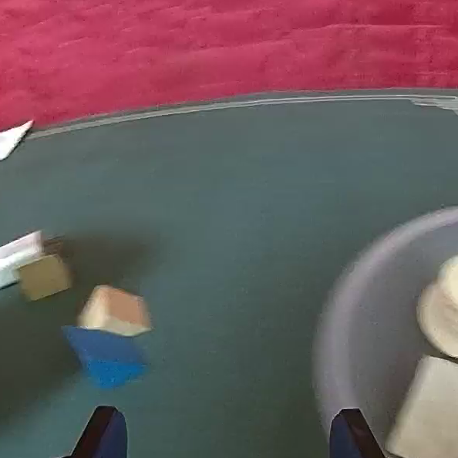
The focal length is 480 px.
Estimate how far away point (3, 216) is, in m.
0.416
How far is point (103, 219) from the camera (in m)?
0.369
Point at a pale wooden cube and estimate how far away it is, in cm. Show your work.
Pixel: (118, 311)
Edge pixels: (85, 305), (148, 316)
Apparent size = sqrt((148 - 85)^2 + (316 - 305)^2) = 64 px
Real size: about 3.6 cm
Depth = focal length * real size / apparent size = 480 * 3.6 / 64 = 27.0 cm
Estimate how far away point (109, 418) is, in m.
0.108
